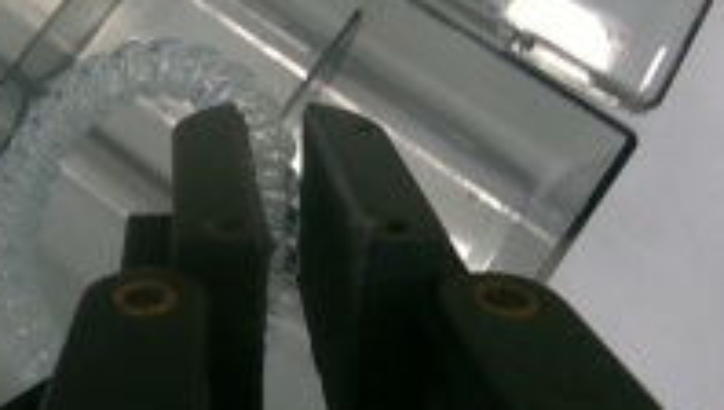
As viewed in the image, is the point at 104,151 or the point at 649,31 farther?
the point at 649,31

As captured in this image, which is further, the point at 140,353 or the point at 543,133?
the point at 543,133

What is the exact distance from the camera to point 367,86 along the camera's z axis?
20.6cm

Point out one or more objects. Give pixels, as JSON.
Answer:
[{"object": "clear spiral hair tie", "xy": [34, 177]}]

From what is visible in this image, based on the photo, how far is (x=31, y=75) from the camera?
18.6 cm

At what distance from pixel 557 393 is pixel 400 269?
0.019 m

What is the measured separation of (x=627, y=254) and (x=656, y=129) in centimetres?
3.2

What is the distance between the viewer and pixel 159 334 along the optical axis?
0.067 meters

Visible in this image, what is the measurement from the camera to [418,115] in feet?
0.675

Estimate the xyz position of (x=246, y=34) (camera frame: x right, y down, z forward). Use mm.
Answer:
(-30, -44, 204)

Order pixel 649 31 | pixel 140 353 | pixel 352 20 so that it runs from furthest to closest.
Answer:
1. pixel 649 31
2. pixel 352 20
3. pixel 140 353

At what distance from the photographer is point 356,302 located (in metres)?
0.081

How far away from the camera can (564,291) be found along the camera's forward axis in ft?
0.679

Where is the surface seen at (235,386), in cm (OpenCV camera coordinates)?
(-1.3, 1.8, 7.8)

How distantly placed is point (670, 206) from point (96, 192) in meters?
0.142

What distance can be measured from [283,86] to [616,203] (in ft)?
0.283

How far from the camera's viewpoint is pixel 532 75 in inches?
6.80

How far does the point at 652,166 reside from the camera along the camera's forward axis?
0.703ft
